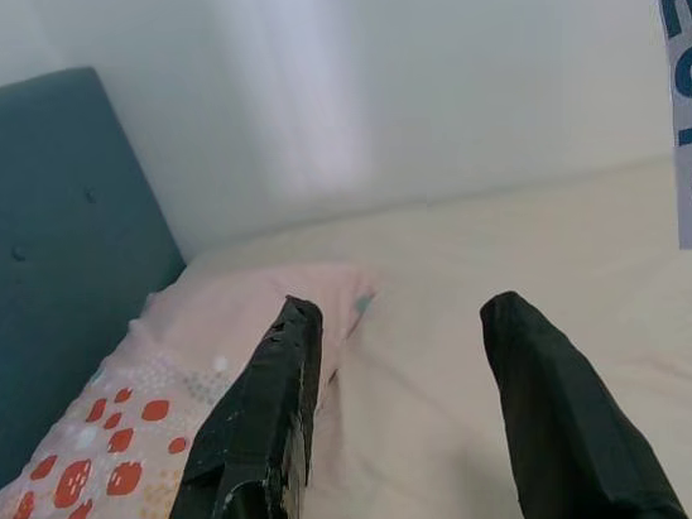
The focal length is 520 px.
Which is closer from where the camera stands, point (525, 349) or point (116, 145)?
point (525, 349)

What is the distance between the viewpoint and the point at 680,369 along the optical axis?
61.4cm

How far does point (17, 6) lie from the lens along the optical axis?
99.0 centimetres

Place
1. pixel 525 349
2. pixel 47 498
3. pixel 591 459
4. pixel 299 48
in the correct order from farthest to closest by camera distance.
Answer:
1. pixel 299 48
2. pixel 47 498
3. pixel 525 349
4. pixel 591 459

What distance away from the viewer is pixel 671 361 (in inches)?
24.63

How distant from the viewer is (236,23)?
1001 mm

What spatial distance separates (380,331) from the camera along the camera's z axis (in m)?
0.810

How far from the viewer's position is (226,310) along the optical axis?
706 mm

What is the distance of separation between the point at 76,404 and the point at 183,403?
0.168 m

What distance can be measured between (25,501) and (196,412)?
180 mm

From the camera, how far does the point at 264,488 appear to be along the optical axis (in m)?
0.063

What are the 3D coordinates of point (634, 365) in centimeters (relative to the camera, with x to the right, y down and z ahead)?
(35.8, 13.2, 63.4)

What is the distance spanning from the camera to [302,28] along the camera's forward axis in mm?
1003

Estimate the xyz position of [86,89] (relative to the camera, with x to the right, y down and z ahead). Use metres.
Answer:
(-0.488, -0.320, 0.977)

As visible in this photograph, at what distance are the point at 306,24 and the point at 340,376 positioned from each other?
675mm

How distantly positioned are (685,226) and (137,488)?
1.601ft

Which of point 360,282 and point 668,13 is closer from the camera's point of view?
point 668,13

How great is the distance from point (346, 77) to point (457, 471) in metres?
0.776

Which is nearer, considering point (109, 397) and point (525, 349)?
point (525, 349)

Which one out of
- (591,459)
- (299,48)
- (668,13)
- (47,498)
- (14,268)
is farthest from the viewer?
(299,48)

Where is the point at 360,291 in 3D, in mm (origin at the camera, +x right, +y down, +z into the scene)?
(24, 52, 838)

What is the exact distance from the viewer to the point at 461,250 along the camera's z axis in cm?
93.9
